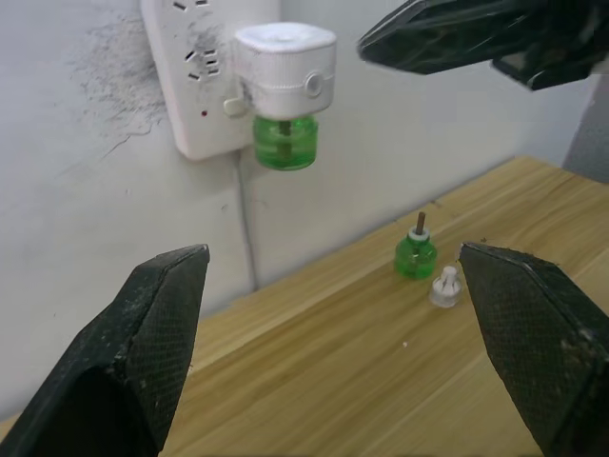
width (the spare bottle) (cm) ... 4
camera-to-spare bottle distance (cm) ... 41
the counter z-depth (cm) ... 34
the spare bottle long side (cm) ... 6
